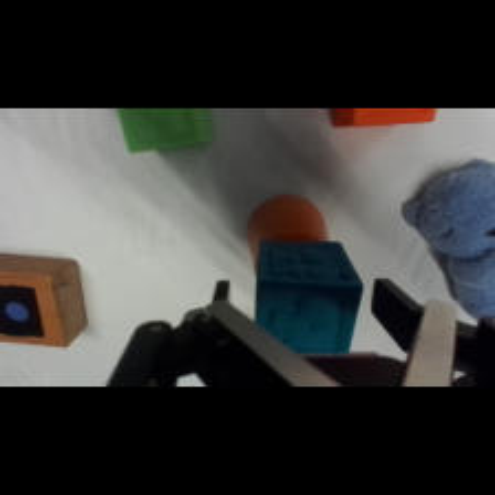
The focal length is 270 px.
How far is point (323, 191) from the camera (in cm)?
24.9
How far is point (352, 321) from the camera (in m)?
0.133
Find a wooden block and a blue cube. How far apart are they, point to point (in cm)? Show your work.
Wooden block: pixel (43, 301), depth ≈ 26.2 cm
Blue cube: pixel (308, 297), depth ≈ 13.0 cm
Gap in the image plane ≈ 23.2 cm
Depth gap = 26.2 − 13.0 = 13.2 cm
Straight-line distance = √(gap in the image plane² + depth gap²) = √(23.2² + 13.2²) = 26.7 cm
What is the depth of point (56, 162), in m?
0.251
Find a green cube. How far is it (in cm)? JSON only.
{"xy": [144, 129], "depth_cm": 18.5}
